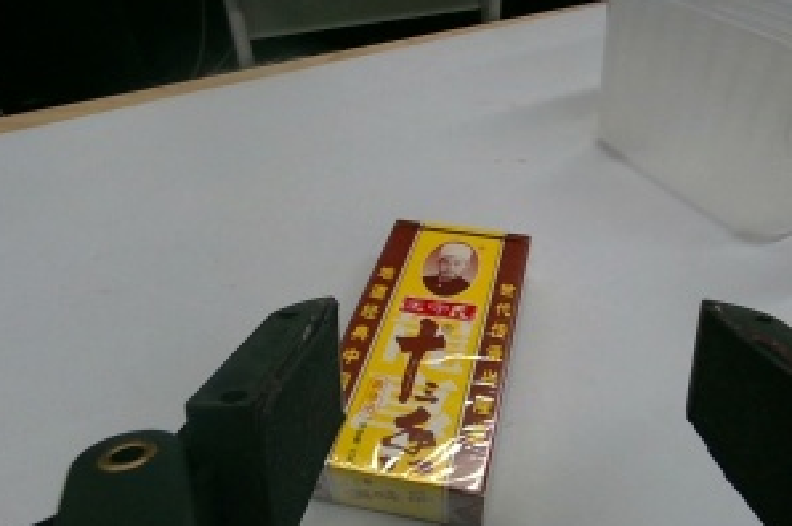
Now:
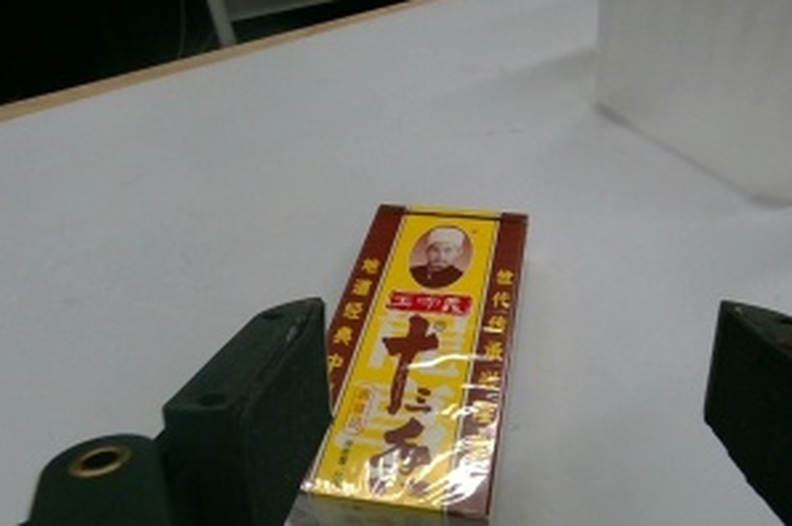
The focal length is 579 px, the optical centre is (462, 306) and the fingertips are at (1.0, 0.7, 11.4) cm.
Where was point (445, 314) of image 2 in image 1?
[452, 319]
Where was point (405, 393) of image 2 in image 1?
[414, 385]
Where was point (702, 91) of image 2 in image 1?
[693, 135]
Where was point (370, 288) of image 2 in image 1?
[386, 292]
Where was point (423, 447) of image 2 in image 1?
[429, 432]
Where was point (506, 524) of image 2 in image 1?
[498, 507]
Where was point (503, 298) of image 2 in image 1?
[505, 308]
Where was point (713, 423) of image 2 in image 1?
[694, 420]
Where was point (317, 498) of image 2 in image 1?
[333, 471]
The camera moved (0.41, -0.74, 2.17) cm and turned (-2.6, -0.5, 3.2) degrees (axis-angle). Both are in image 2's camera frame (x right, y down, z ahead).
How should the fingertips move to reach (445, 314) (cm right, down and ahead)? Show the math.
In image 1: (452, 319)
Lens distortion: small
Corrected for the turn = (452, 319) rotated by (2.6, 0.5, -3.2) degrees = (457, 293)
Parallax in y = 293 - 314 = -21 px
Pixels from centre = 293 - 306 = -13 px
Depth = (focal length × move down - pixels from centre × move ahead) / parallax = (579 × (-0.74) - (-13) × 2.17) / (-21) = (-428.46 - (-28.21)) / (-21) = -400.25 / (-21) = 19.1 cm
Right of the camera = (x - centre x) × depth / focal length = (445 - 462) × 19.1 / 579 = -0.6 cm
Down from the camera = (y - centre y) × depth / focal length = (314 - 306) × 19.1 / 579 = 0.3 cm
Offset = (right, down, depth) - fingertips = (-0.6, 0.3, 19.1) - (1.0, 0.7, 11.4) = (-1.6, -0.4, 7.7) cm
Would closing now pinch that exact spot? no
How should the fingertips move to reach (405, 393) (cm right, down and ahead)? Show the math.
In image 1: (414, 385)
Lens distortion: small
Corrected for the turn = (414, 385) rotated by (2.6, 0.5, -3.2) degrees = (423, 361)
Parallax in y = 361 - 393 = -32 px
Pixels from centre = 361 - 306 = 55 px
Depth = (focal length × move down - pixels from centre × move ahead) / parallax = (579 × (-0.74) - 55 × 2.17) / (-32) = (-428.46 - 119.35) / (-32) = -547.81 / (-32) = 17.1 cm
Right of the camera = (x - centre x) × depth / focal length = (405 - 462) × 17.1 / 579 = -1.7 cm
Down from the camera = (y - centre y) × depth / focal length = (393 - 306) × 17.1 / 579 = 2.6 cm
Offset = (right, down, depth) - fingertips = (-1.7, 2.6, 17.1) - (1.0, 0.7, 11.4) = (-2.7, 1.9, 5.7) cm
Would closing now pinch that exact spot? no
